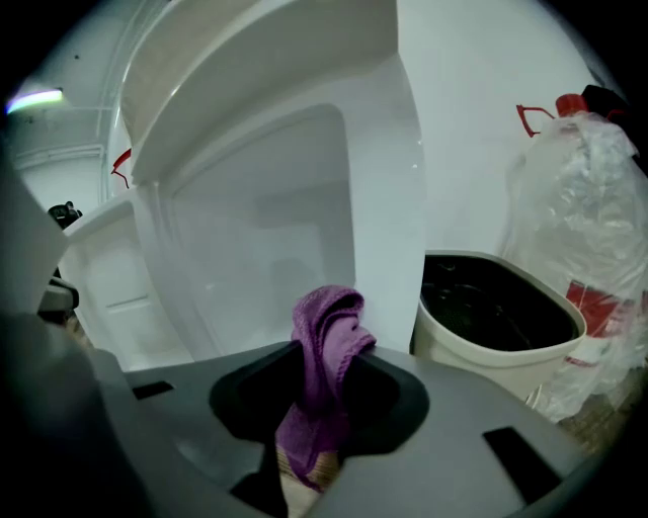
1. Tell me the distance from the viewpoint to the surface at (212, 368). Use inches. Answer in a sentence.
The range from the camera to the surface at (212, 368) is 1.9 inches.
